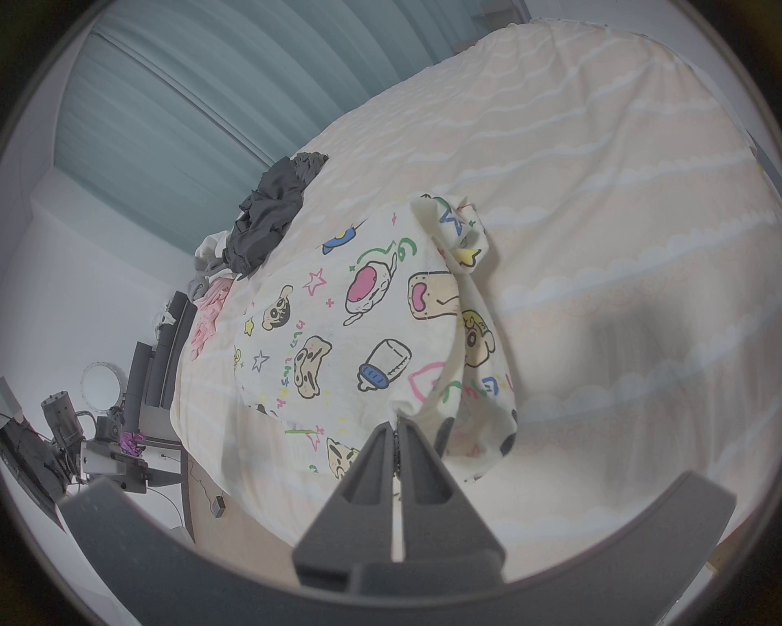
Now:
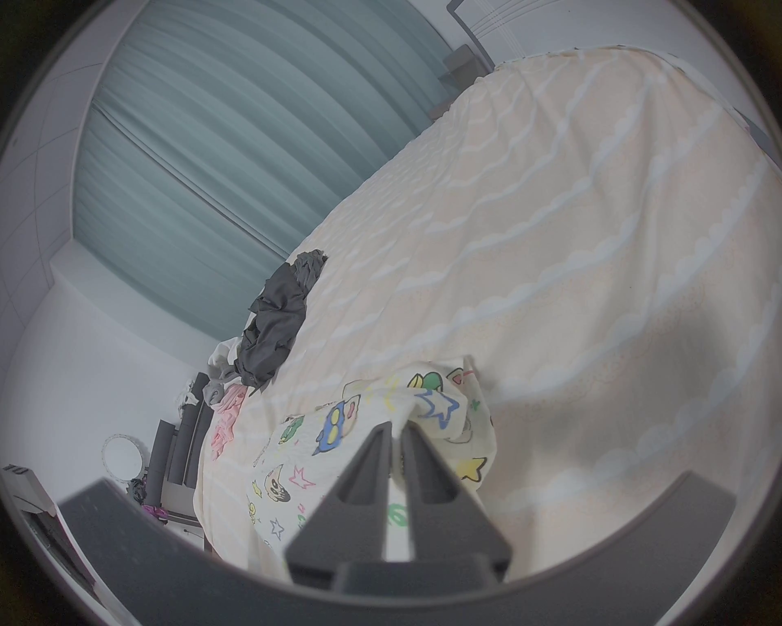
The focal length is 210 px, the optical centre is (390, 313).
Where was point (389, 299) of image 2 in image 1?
[396, 173]
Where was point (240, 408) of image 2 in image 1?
[224, 301]
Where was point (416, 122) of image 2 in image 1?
[438, 52]
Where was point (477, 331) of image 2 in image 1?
[476, 184]
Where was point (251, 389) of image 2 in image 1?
[239, 276]
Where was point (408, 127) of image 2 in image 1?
[429, 56]
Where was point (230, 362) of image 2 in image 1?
[217, 254]
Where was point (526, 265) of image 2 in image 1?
[521, 149]
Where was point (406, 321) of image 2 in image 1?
[413, 184]
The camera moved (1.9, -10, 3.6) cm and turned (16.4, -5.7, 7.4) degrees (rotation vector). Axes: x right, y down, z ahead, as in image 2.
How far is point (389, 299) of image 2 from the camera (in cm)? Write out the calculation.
In image 1: (396, 173)
Lens distortion: too large to triangulate
Depth by eye ≈ 27.9 cm
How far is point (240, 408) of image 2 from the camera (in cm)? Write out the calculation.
In image 1: (224, 301)
Lens distortion: too large to triangulate
Depth by eye ≈ 52.6 cm
